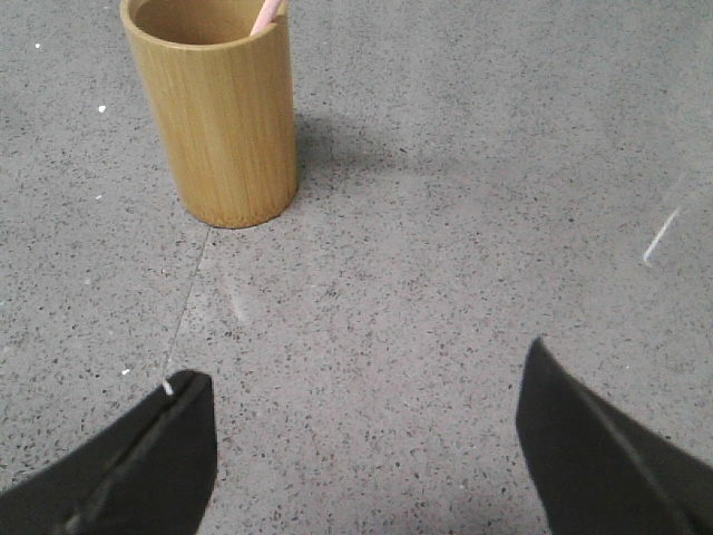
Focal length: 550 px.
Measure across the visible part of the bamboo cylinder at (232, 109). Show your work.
Real size ≈ 7.5 cm
Edge pixels: (154, 115), (292, 106)
Size in the image = √((292 − 154)² + (115 − 106)²) = 138 px
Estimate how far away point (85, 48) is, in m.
0.47
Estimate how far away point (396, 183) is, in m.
0.39
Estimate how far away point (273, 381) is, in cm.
29.7
